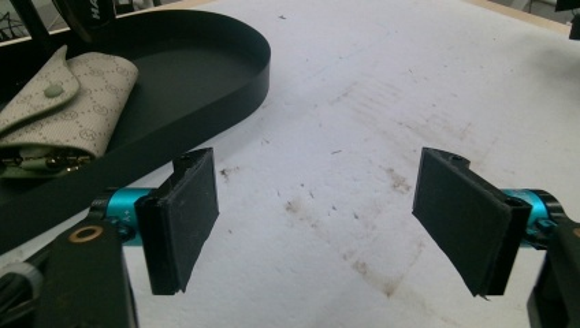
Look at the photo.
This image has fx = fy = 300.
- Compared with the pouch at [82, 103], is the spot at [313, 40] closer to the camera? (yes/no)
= No.
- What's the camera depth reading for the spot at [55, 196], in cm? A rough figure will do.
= 15
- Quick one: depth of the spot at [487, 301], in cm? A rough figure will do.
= 15
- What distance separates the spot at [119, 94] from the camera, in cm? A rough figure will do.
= 22
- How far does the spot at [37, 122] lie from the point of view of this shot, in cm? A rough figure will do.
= 18
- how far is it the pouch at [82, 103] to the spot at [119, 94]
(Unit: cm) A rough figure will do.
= 3
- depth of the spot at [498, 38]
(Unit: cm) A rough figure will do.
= 38
